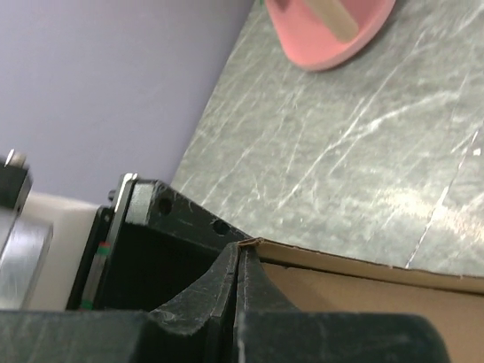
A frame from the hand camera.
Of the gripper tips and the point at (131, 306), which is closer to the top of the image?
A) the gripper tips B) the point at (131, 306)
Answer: A
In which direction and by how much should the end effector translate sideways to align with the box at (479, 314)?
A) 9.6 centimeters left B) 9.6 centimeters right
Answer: B
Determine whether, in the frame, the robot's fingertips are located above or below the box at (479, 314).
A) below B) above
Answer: B
